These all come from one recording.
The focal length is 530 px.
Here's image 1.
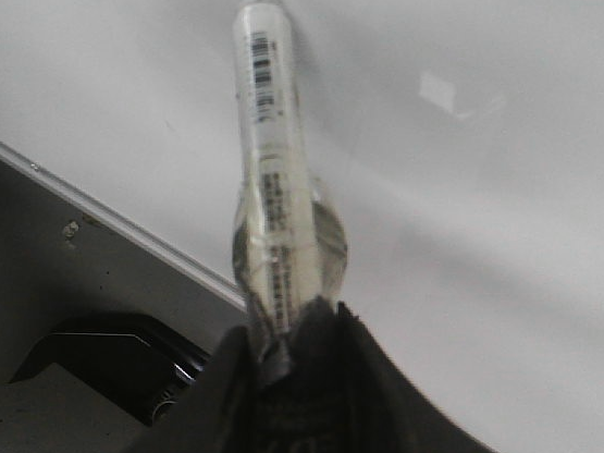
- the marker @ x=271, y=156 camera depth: 4.7 inches
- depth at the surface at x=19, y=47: 9.2 inches
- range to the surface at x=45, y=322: 39.5 inches
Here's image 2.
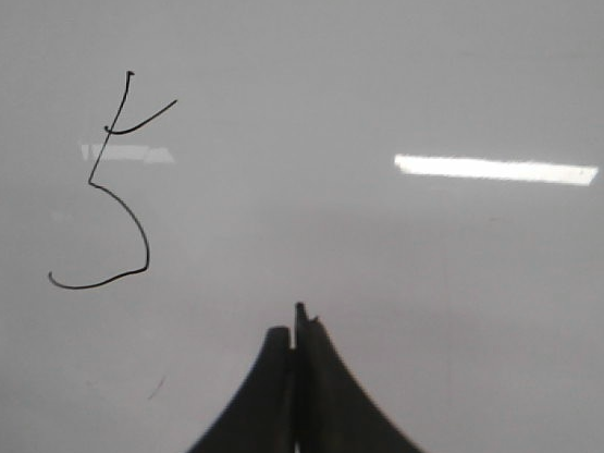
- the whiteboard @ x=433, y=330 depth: 13.7 inches
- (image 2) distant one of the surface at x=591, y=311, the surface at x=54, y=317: the surface at x=54, y=317
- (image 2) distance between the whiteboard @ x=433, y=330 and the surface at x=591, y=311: 3.6 inches
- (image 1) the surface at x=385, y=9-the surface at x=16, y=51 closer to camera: the surface at x=385, y=9
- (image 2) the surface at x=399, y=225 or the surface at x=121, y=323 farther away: the surface at x=121, y=323
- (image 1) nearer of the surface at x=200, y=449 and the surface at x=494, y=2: the surface at x=200, y=449
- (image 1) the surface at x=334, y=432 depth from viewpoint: 2.9 inches
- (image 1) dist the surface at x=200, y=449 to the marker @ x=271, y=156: 2.6 inches
